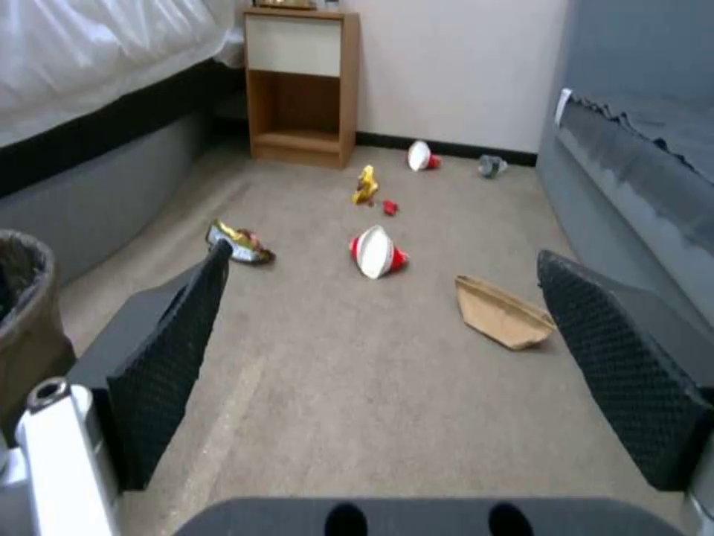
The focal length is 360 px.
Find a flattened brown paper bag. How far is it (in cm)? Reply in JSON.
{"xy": [502, 313], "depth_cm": 75.2}
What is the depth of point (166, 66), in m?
0.981
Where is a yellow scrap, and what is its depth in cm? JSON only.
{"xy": [365, 184], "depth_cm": 126.4}
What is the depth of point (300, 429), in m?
0.569
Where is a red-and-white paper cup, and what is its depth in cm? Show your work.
Location: (376, 252)
Edge pixels: (357, 266), (392, 242)
Span in pixels = √((392 - 357)² + (266 - 242)²) = 42 px
Physical span ≈ 10.0 cm
Distance = focal length · physical span / span in pixels = 360 · 10.0 / 42 = 85.7 cm
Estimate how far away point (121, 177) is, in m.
0.923
